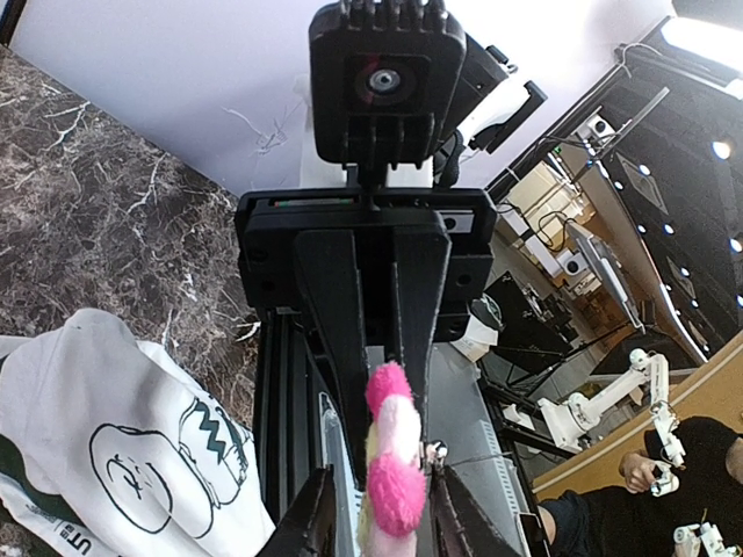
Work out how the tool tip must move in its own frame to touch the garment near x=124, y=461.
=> left: 13.4 cm; down: 7.5 cm; forward: 5.4 cm
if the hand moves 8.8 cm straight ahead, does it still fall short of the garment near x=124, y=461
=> no
